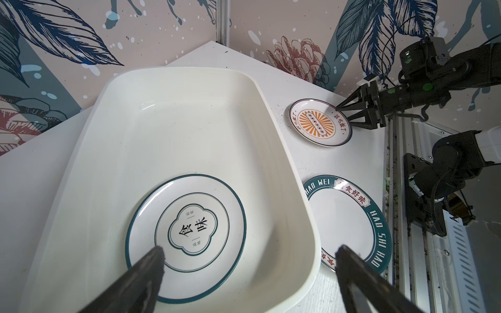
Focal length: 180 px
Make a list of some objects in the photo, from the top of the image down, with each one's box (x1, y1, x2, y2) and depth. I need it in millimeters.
white plastic tub: [20, 67, 320, 313], 407 mm
white plate: [289, 99, 352, 147], 516 mm
white plate: [126, 174, 246, 303], 301 mm
white plate: [303, 175, 392, 274], 355 mm

